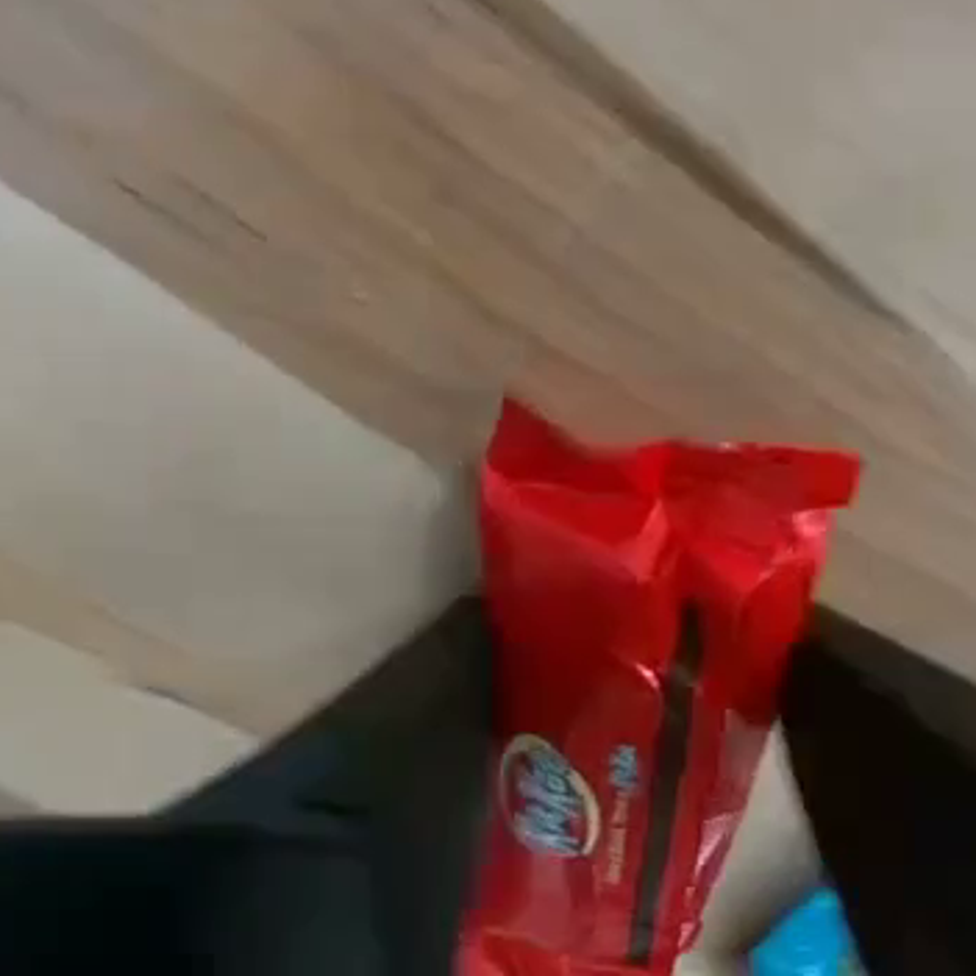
[request] Is the separation between the red candy located at (652, 668) and the tool tip below 2 in? (Y/N)
[reply] Y
